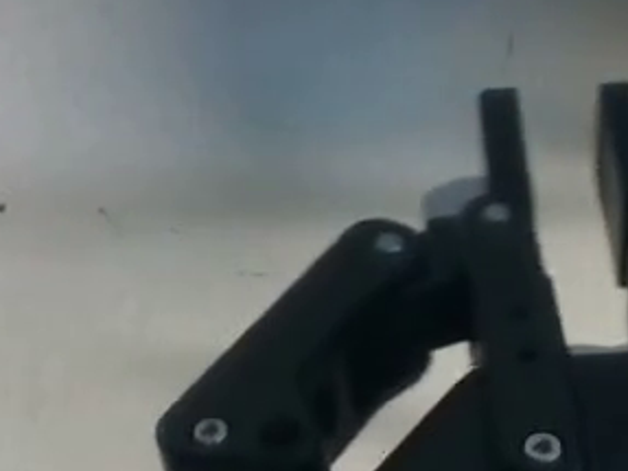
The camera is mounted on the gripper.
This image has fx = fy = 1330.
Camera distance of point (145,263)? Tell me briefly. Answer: Around 0.465 metres.
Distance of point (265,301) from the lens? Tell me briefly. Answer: Close to 0.503 metres.
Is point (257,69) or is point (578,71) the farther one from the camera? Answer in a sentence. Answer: That would be point (578,71).
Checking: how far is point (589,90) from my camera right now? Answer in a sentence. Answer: The camera is 0.522 metres from point (589,90).
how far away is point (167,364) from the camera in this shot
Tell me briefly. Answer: Somewhere near 0.496 metres.
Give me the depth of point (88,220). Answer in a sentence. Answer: That's 0.445 metres.
